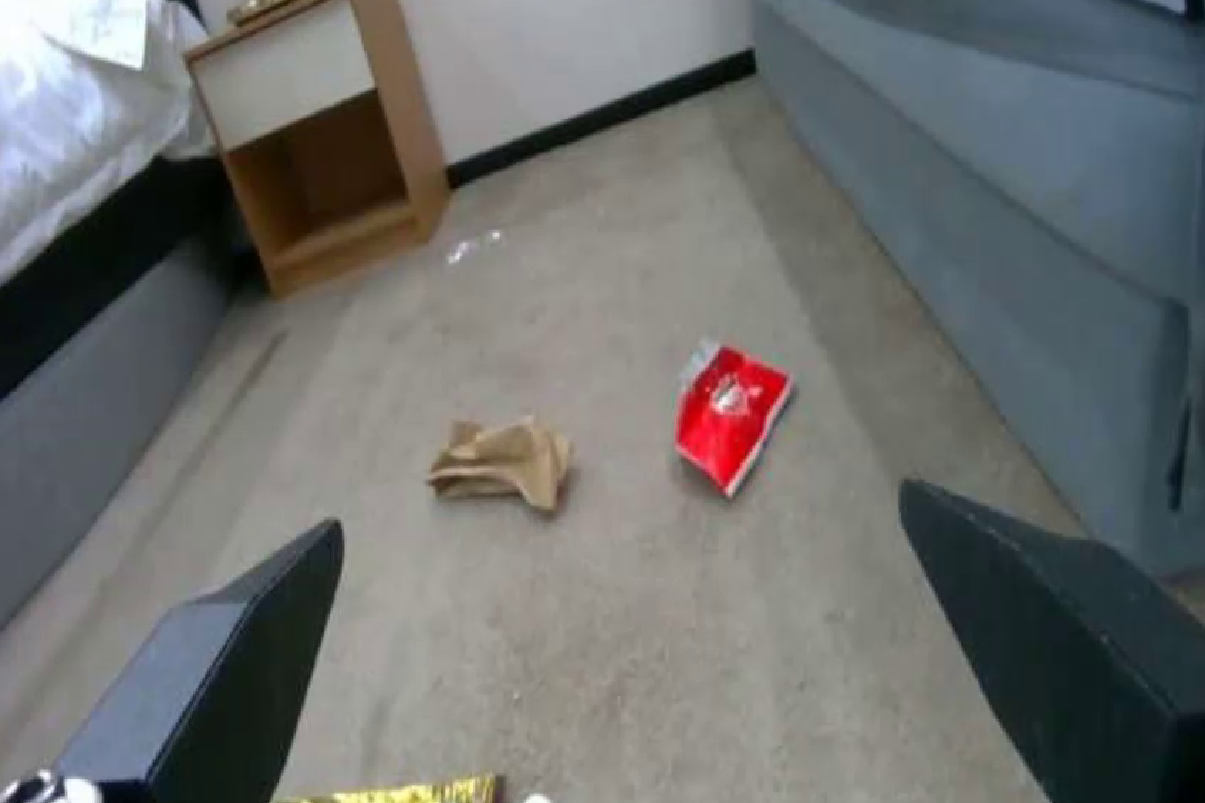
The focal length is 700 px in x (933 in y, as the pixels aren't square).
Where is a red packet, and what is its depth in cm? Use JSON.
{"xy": [736, 397], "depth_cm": 73.2}
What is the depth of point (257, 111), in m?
1.51
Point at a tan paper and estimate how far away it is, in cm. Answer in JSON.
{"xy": [523, 458], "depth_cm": 76.5}
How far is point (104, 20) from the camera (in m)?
1.22
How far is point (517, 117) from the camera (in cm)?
181.6
